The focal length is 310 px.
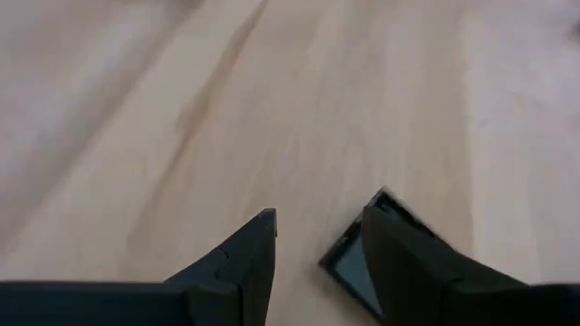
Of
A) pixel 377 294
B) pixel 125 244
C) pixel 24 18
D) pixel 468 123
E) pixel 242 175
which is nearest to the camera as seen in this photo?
pixel 377 294

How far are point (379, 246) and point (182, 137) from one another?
0.139m

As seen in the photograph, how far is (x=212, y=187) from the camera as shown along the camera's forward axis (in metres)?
0.175

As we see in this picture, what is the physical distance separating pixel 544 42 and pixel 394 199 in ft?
1.038

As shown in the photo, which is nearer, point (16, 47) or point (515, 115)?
point (16, 47)

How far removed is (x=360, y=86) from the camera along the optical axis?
246 mm

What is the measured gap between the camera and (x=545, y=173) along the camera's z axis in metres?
0.245

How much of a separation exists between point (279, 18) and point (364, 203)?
175 millimetres

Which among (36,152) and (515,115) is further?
(515,115)

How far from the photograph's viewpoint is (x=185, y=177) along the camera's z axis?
6.88 inches

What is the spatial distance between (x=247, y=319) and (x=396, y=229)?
0.153 ft

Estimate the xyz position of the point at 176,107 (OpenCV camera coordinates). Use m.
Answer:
(-0.072, -0.036, 0.197)

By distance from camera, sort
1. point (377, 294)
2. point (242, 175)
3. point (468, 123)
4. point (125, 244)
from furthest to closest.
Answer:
point (468, 123) → point (242, 175) → point (125, 244) → point (377, 294)

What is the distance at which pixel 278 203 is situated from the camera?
0.591 feet

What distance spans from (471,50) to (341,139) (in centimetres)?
19.9

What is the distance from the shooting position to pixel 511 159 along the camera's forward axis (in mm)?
244

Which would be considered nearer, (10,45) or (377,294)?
(377,294)

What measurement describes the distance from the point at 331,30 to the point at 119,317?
28.0cm

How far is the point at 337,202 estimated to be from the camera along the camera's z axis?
18.9 centimetres

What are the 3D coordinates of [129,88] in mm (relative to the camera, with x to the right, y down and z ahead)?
(-103, -48, 196)

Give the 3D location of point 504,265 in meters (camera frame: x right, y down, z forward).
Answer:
(0.135, 0.065, 0.194)

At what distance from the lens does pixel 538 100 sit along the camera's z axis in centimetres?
29.4

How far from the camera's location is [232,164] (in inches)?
7.31
